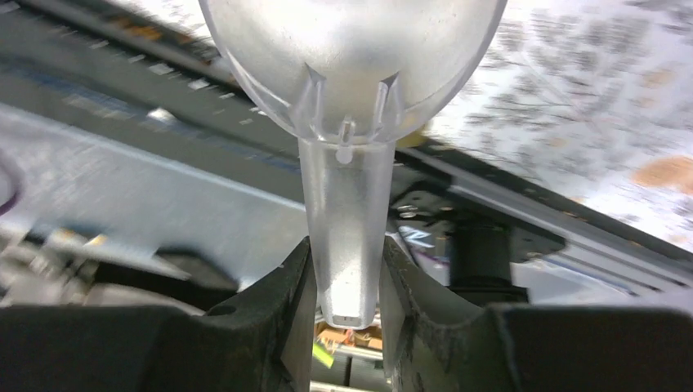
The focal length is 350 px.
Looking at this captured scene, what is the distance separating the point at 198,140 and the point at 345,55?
0.27m

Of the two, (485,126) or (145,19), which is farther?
(485,126)

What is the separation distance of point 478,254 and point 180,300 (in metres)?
0.75

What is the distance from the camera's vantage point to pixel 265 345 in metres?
0.06

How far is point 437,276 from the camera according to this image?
50.8 centimetres

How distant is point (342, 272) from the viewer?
0.12 meters

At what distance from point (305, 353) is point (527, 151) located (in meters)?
0.24

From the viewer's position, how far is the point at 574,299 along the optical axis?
1.762 ft

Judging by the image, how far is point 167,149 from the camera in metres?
0.32

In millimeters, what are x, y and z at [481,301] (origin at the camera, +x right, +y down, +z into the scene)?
(109, 84, 292)

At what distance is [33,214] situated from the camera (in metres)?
0.51

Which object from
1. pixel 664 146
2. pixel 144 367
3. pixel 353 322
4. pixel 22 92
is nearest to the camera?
pixel 144 367

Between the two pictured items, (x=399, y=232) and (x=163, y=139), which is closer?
(x=163, y=139)

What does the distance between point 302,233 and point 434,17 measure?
0.40m

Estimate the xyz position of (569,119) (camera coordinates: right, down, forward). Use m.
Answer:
(0.149, -0.055, 0.238)

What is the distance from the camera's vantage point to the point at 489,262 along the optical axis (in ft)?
1.06

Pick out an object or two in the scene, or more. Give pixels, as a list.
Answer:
- clear plastic scoop [346, 205]

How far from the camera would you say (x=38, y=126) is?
31.5cm
